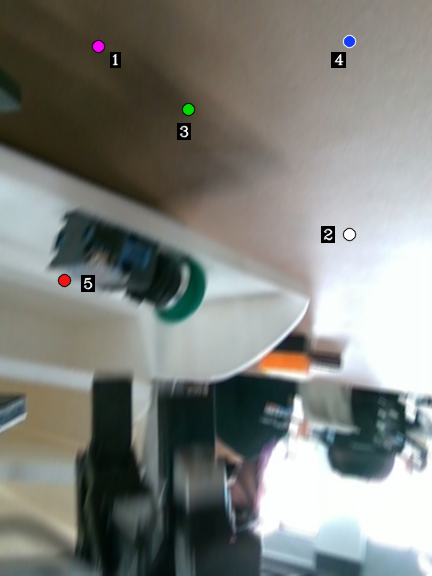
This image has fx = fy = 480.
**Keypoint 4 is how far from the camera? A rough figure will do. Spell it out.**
Twenty-one centimetres

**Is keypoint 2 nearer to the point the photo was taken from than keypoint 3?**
No

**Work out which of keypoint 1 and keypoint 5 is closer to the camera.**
Keypoint 1

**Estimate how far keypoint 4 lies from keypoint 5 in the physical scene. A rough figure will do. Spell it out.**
Twenty-six centimetres

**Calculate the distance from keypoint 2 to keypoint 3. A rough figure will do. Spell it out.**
Twenty centimetres

